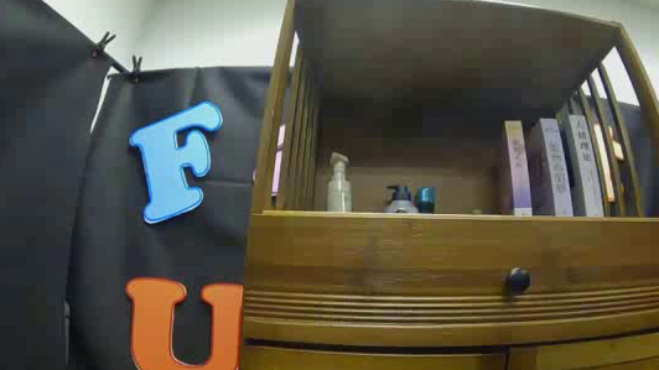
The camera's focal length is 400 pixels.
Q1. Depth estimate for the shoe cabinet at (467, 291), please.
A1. Around 34.0cm.

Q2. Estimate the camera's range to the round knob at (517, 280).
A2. Maybe 33.1cm.

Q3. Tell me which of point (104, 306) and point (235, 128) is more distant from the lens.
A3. Point (235, 128) is further away.

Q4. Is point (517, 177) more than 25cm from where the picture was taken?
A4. yes

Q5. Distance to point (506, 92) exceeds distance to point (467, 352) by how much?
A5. Approximately 41.1cm.

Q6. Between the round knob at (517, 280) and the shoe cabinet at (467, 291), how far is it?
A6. About 5.0cm apart.

